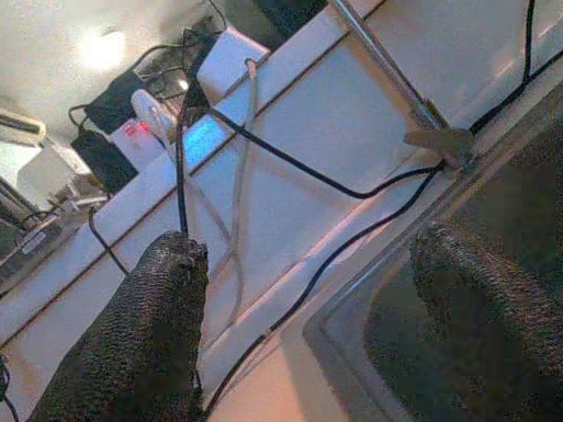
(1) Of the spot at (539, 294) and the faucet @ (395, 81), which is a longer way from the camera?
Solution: the faucet @ (395, 81)
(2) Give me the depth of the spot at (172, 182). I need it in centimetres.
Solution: About 48.5 cm from the camera.
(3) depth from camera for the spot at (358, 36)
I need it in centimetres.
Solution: The spot at (358, 36) sits about 47.3 cm away.
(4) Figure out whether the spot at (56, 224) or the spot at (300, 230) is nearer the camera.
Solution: The spot at (56, 224) is nearer the lens.
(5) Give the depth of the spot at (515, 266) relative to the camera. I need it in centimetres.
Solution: The depth is 7.9 cm.
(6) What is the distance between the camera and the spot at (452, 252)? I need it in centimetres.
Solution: About 8.7 cm from the camera.
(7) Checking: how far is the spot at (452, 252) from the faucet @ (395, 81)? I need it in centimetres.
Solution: My estimate is 43.7 cm.
